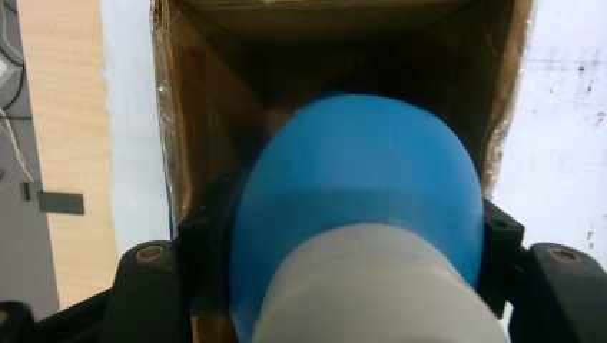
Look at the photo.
Of the blue bottle seen at (358, 187) and the cardboard box seen at (216, 107), the one with the larger depth is the cardboard box.
The direct distance between the cardboard box seen at (216, 107) and the blue bottle seen at (358, 187) works out to 82 mm.
The distance between the camera and the spot at (142, 87) comes out to 261 mm.
From the lens, the spot at (398, 125) is about 75 mm away.
Looking at the spot at (526, 280) and the spot at (55, 229), what sits nearer the lens is the spot at (526, 280).
The spot at (521, 123) appears at a camera distance of 243 mm.
Relative to the camera, the spot at (122, 129) sits at a depth of 270 mm.
From where the picture was taken, the spot at (60, 112) is about 280 mm away.
